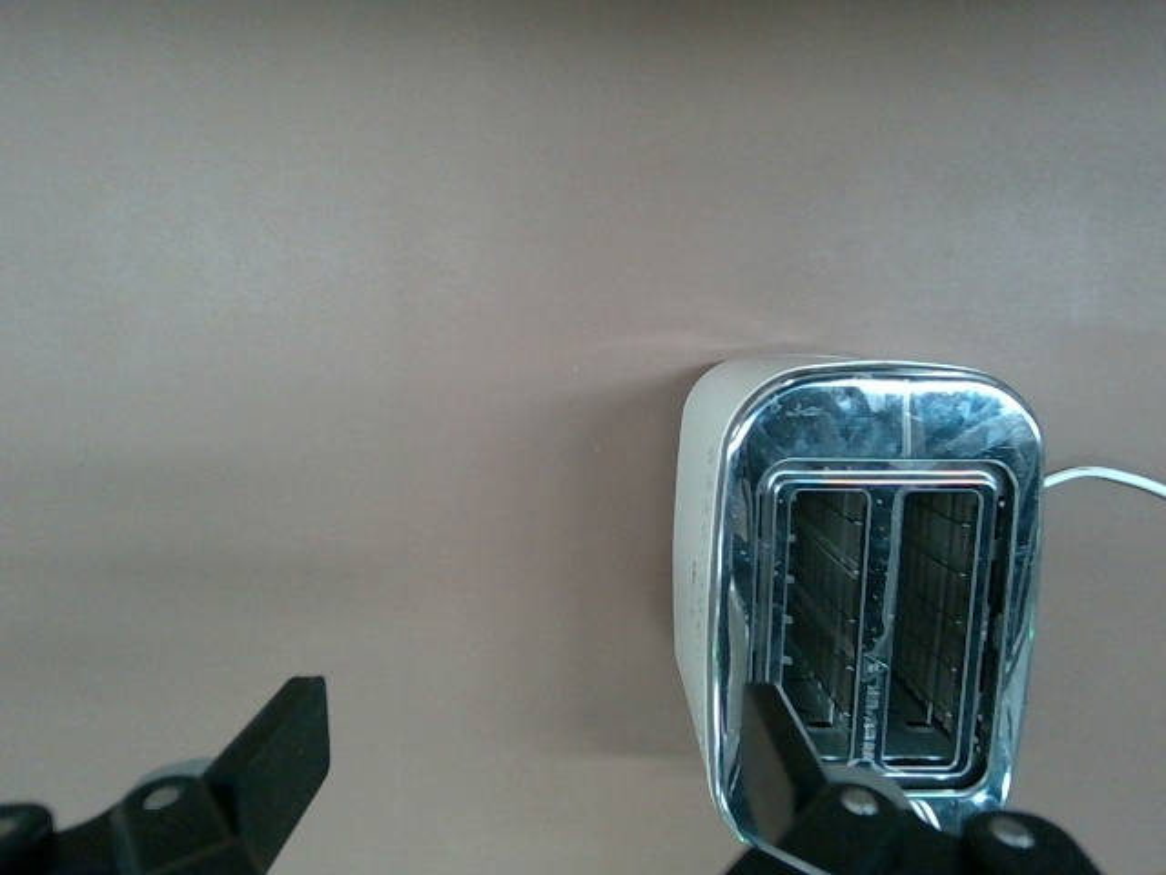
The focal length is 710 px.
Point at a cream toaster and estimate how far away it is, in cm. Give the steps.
Pixel: (888, 425)
Endpoints: (906, 791), (926, 363)
Size in pixels = √((926 − 906)² + (791 − 363)²) = 428 px
True size ≈ 20.9 cm
Depth = focal length × true size / size in pixels = 710 × 20.9 / 428 = 34.7 cm
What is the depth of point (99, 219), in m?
0.48
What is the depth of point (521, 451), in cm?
50.3
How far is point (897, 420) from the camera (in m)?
0.32
